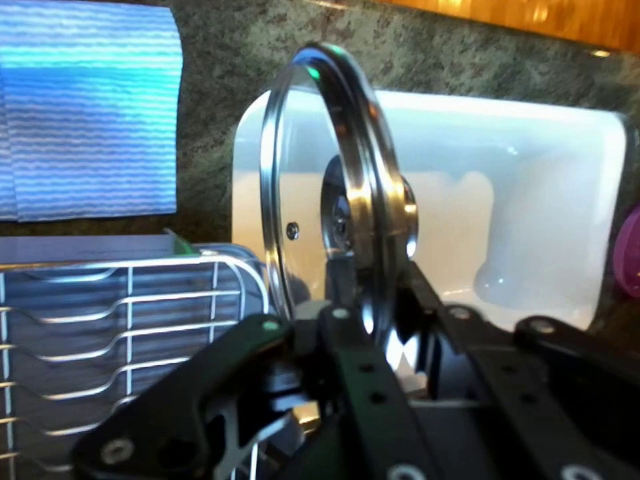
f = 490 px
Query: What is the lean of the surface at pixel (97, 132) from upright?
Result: 81°.
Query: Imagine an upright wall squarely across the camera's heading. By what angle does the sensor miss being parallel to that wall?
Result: 55°.
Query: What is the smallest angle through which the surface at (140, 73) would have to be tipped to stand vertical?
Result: 37°.
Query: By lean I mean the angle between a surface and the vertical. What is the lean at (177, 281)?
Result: 79°.
